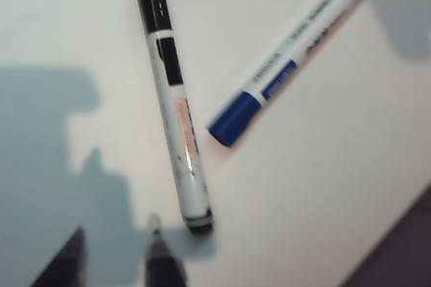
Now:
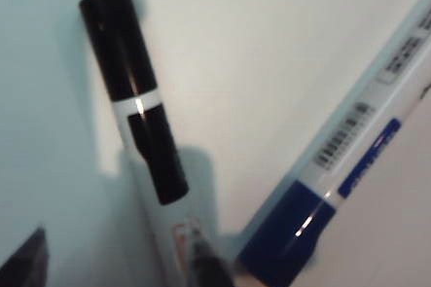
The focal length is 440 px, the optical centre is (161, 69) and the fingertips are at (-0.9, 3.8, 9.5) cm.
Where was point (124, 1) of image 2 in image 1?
out of view
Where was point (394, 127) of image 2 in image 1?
[292, 65]
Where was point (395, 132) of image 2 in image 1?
[292, 68]
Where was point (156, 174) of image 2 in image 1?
[167, 70]
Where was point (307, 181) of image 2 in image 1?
[247, 90]
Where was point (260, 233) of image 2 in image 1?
[221, 115]
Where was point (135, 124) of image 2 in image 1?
[160, 43]
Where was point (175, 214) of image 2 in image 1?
[176, 92]
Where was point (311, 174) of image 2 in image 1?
[249, 86]
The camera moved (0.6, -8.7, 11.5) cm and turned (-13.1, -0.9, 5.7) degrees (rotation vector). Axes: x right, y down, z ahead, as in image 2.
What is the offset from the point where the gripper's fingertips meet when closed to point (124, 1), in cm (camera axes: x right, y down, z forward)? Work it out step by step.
In image 1: out of view, so can't triangulate
Depth ~ 12.6 cm
Right of the camera = (x - centre x) * depth / focal length = (124 - 161) * 12.6 / 440 = -1.1 cm
Down from the camera = (y - centre y) * depth / focal length = (1 - 69) * 12.6 / 440 = -1.9 cm
From the fingertips = (right, down, depth) - fingertips = (-1.1, -1.9, 12.6) - (-0.9, 3.8, 9.5) = (-0.2, -5.7, 3.1) cm
Between the fingers? no
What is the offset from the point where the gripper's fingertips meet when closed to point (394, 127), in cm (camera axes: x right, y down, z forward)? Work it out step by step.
In image 1: (292, 65)
Lens distortion: small
Corrected for the turn = (292, 65) rotated by (13.1, 0.9, -5.7) degrees = (298, -52)
Shift in y = -52 - 127 = -179 px
Pixels from centre = -52 - 69 = -121 px
Depth = (focal length * move down - pixels from centre * move ahead) / shift = (440 * (-8.7) - (-121) * 11.5) / (-179) = (-3828 - (-1391.5)) / (-179) = -2436.5 / (-179) = 13.6 cm
Right of the camera = (x - centre x) * depth / focal length = (394 - 161) * 13.6 / 440 = 7.2 cm
Down from the camera = (y - centre y) * depth / focal length = (127 - 69) * 13.6 / 440 = 1.8 cm
From the fingertips = (right, down, depth) - fingertips = (7.2, 1.8, 13.6) - (-0.9, 3.8, 9.5) = (8.1, -2.0, 4.1) cm
Between the fingers? no
